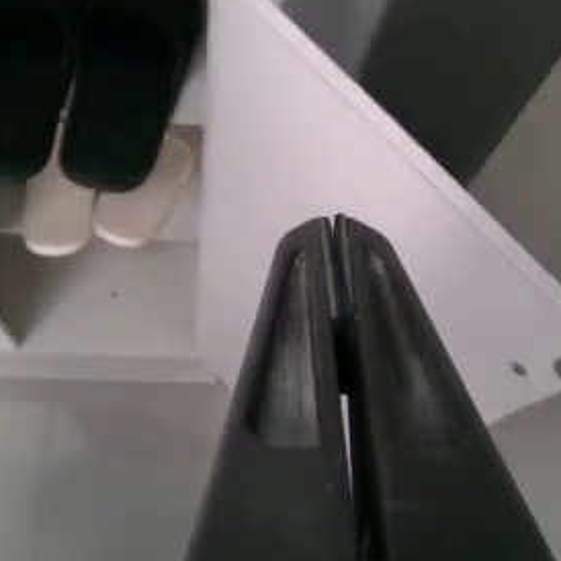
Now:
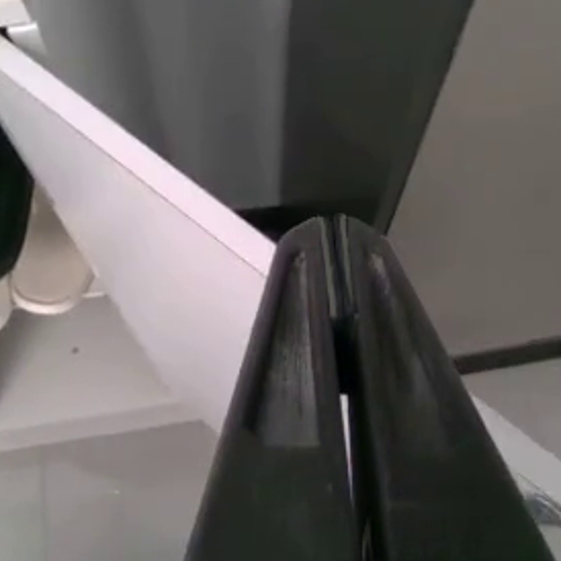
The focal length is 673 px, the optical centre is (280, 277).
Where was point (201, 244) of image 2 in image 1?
[376, 152]
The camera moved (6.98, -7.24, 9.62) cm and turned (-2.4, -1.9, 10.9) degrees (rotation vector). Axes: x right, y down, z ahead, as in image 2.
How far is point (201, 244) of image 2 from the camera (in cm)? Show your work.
Match in image 1: (376, 152)
Lens distortion: small
With the camera's turn undone = (376, 152) rotated by (2.4, 1.9, -10.9) degrees = (371, 104)
Parallax in x = 371 - 201 = 170 px
Pixels from centre = 371 - 280 = 91 px
Depth = (focal length * move right - pixels from centre * move ahead) / parallax = (673 * 6.98 - 91 * 9.62) / 170 = (4697.54 - 875.42) / 170 = 3822.12 / 170 = 22.5 cm
